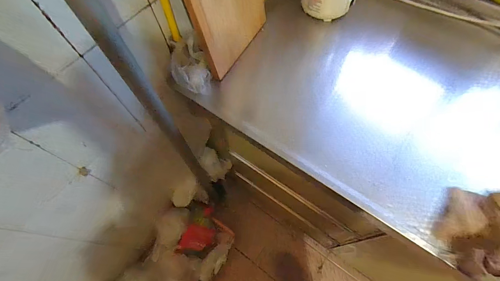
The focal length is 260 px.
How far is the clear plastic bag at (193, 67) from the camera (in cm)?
53.5
